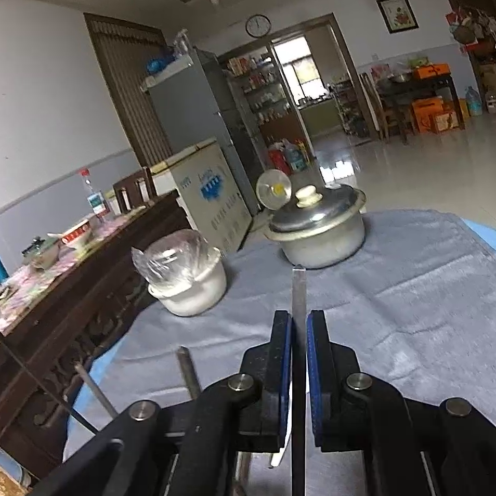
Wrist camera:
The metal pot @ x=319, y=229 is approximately 19.4 centimetres in width.
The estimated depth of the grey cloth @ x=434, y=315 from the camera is 40.9 centimetres.
